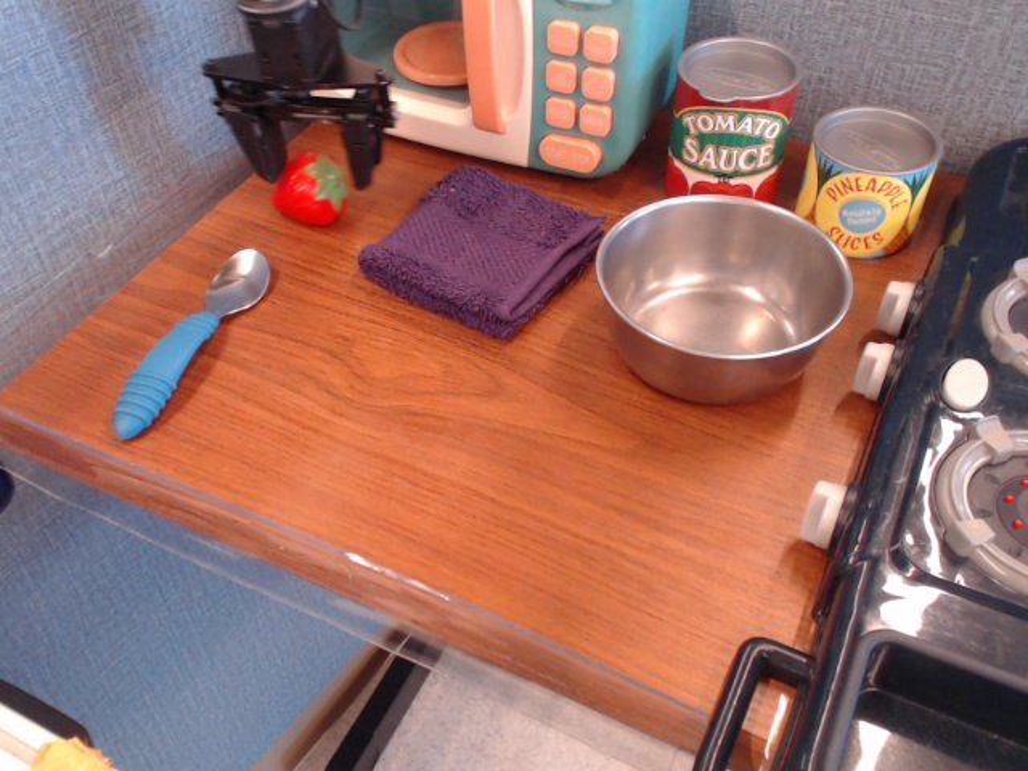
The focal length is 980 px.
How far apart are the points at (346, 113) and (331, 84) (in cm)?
1.8
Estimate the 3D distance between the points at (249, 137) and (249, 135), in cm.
0.1
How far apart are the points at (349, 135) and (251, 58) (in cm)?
6.6
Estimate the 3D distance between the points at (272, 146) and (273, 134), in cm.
0.7
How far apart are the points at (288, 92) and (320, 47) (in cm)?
2.8
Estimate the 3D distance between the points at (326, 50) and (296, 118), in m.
0.040
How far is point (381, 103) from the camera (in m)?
0.505
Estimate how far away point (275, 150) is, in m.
0.550
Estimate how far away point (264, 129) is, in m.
0.538
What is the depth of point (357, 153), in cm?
51.9
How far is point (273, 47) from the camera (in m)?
0.480
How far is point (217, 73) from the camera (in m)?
0.506
